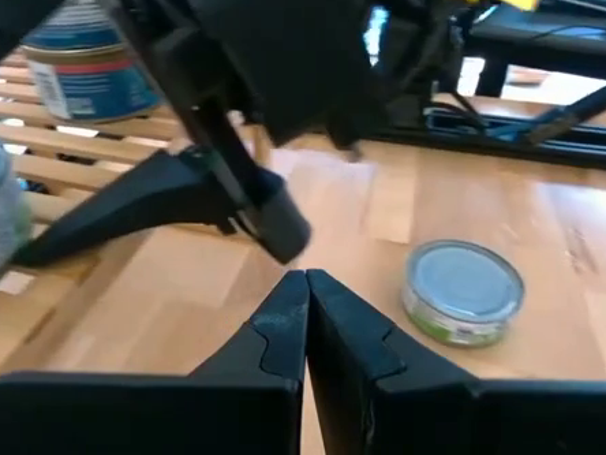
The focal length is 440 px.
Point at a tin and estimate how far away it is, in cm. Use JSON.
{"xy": [466, 286], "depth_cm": 32.7}
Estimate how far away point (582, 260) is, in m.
0.385
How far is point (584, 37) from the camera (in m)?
0.692
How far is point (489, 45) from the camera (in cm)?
76.0
